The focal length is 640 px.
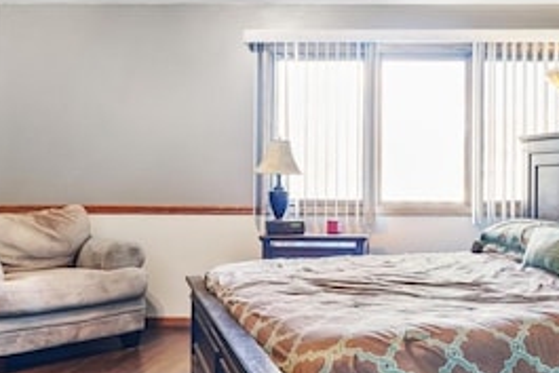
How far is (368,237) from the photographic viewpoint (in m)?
4.44

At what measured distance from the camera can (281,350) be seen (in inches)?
68.0

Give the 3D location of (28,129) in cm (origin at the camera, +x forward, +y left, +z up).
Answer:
(511, 176, 42)

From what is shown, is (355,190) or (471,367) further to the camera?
(355,190)

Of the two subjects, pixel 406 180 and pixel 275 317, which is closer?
pixel 275 317

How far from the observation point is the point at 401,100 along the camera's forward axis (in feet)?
15.0

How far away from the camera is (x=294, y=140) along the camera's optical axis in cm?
463

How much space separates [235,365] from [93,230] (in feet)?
10.7

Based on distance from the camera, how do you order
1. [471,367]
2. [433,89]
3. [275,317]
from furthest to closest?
[433,89] > [275,317] > [471,367]

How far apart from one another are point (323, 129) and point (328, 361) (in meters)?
3.15

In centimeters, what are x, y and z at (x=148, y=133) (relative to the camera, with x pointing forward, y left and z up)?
(493, 90, 39)

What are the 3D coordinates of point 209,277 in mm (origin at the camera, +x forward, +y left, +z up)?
(3022, 291, -409)

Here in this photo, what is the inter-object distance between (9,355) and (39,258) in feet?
2.72

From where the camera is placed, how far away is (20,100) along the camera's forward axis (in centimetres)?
512

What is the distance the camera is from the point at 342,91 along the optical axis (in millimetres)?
4571

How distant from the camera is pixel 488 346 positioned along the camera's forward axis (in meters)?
1.63

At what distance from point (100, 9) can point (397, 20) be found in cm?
216

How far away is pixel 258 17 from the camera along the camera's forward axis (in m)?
4.75

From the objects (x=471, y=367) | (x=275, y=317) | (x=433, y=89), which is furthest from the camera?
(x=433, y=89)

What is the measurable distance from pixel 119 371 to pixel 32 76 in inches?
96.1

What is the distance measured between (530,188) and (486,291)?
1.80 meters

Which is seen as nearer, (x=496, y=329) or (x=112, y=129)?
(x=496, y=329)

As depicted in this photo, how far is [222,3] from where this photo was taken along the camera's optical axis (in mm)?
4785
